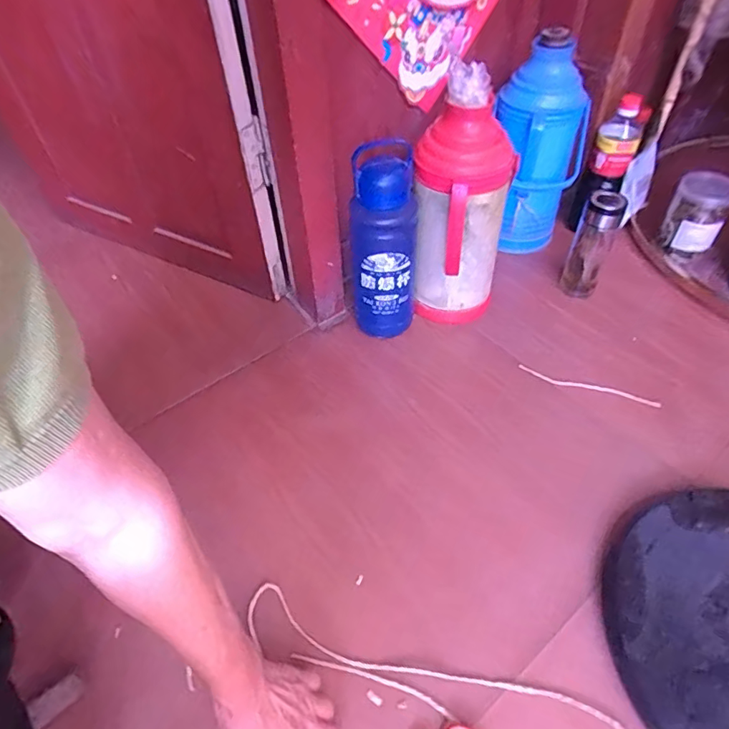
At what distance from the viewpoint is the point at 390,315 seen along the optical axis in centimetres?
83.8

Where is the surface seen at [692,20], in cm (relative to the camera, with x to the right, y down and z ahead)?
(57.0, -59.7, 86.5)

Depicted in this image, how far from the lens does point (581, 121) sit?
0.80 metres

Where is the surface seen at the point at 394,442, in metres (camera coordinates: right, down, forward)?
(0.045, 0.118, 0.751)

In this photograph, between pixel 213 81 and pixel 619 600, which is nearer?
pixel 619 600

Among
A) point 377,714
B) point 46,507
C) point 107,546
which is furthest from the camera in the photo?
point 377,714

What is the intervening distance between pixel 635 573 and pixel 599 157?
716 mm

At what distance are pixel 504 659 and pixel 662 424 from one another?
413mm

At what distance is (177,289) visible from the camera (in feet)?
3.25

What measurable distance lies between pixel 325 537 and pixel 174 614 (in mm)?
329

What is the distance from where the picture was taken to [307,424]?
2.556ft

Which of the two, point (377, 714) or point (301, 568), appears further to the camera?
point (301, 568)

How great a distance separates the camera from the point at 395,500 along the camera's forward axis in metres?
0.68

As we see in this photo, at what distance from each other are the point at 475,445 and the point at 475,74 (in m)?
0.51

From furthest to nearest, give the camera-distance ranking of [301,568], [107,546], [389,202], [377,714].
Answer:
[389,202]
[301,568]
[377,714]
[107,546]

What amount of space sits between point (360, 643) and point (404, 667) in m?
0.06

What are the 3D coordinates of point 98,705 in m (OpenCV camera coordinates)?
(-0.292, 0.374, 0.548)

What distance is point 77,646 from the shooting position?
582mm

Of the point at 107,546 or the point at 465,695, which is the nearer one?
the point at 107,546

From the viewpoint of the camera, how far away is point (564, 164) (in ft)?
3.01

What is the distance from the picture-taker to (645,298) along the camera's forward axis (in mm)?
911

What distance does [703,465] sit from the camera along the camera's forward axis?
0.67m

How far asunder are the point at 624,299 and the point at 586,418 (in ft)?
0.93
